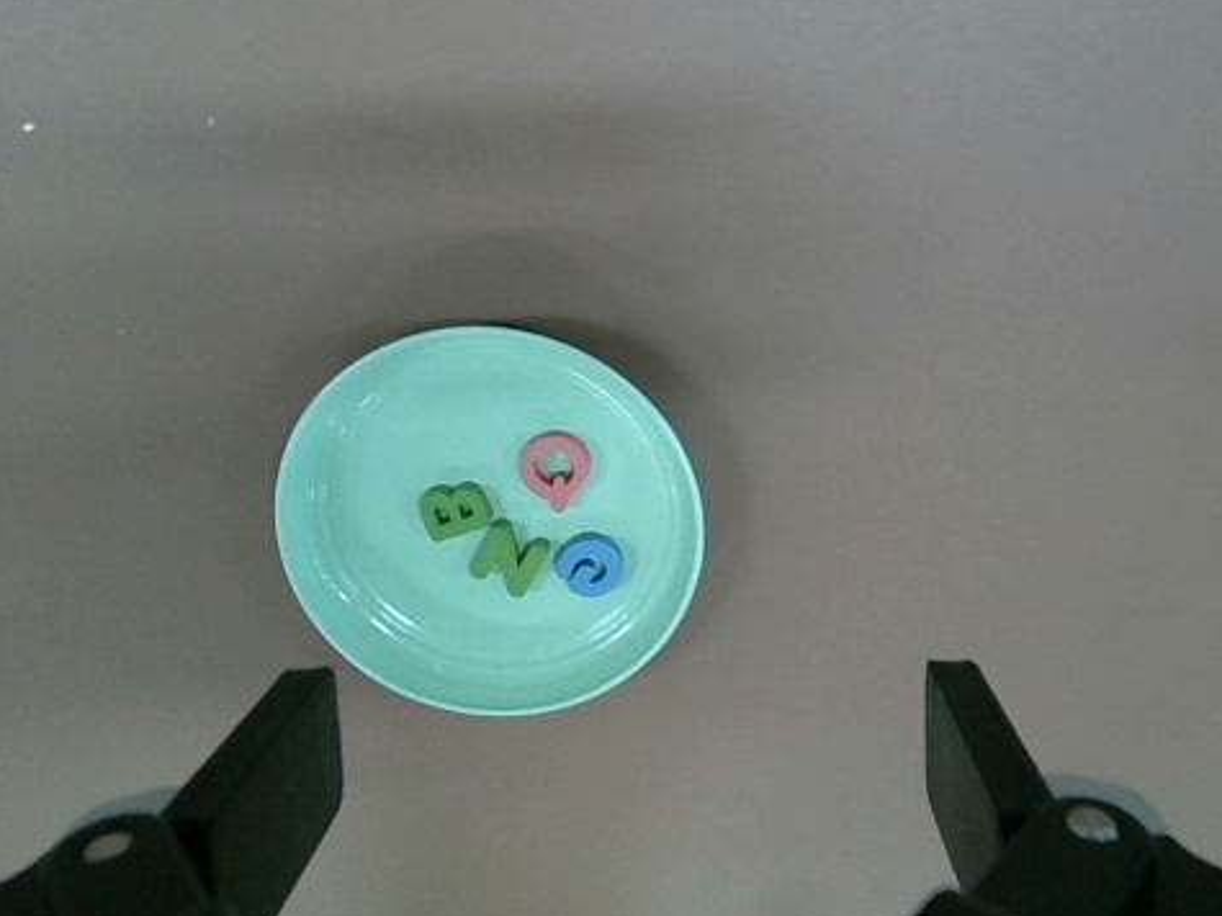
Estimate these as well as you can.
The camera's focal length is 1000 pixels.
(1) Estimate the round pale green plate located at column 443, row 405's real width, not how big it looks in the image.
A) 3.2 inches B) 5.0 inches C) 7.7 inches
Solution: C
